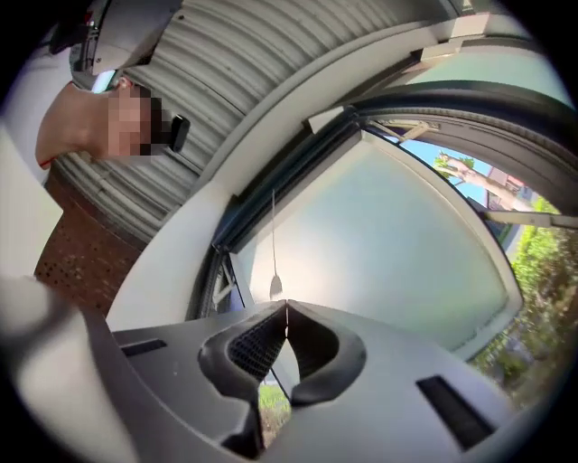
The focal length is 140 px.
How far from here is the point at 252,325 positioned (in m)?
0.066

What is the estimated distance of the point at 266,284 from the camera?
1.725 feet

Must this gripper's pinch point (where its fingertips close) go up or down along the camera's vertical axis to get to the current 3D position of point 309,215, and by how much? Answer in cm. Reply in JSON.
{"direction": "up", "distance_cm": 11.5}

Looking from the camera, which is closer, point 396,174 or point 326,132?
point 396,174

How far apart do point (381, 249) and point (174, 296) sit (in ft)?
2.283

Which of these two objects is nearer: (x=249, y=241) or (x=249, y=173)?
(x=249, y=241)

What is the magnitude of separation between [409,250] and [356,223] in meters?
0.173

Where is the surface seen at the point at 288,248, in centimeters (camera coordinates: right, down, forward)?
(0.0, 6.0, 51.5)

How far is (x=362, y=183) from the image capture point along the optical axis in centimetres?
41.4

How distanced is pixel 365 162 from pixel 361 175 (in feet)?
0.197

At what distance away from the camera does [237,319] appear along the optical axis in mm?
72

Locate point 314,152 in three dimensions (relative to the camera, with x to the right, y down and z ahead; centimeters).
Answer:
(9.3, -28.3, 43.8)

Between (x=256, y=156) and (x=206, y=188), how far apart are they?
0.499 metres

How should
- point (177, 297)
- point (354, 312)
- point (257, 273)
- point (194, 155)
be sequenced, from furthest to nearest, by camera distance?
point (194, 155) → point (257, 273) → point (177, 297) → point (354, 312)

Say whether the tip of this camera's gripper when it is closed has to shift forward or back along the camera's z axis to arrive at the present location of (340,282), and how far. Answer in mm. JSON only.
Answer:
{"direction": "forward", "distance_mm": 277}

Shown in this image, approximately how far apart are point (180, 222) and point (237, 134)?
91.4 cm

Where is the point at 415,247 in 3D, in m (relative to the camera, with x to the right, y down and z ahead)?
(0.342, 0.040, 0.287)

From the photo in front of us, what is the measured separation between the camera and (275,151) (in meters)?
1.075

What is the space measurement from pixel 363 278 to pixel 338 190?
30.6 centimetres

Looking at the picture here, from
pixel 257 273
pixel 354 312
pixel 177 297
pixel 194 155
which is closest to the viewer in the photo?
pixel 354 312

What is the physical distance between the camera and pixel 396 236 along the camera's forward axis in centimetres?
32.3

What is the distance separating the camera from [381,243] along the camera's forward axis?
0.345 meters

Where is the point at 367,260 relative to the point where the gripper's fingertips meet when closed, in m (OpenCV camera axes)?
(0.233, 0.029, 0.250)

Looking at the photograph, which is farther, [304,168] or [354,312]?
[304,168]

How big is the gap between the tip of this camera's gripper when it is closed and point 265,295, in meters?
0.462

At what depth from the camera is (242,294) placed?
538 millimetres

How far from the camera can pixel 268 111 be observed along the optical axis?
88.6 cm
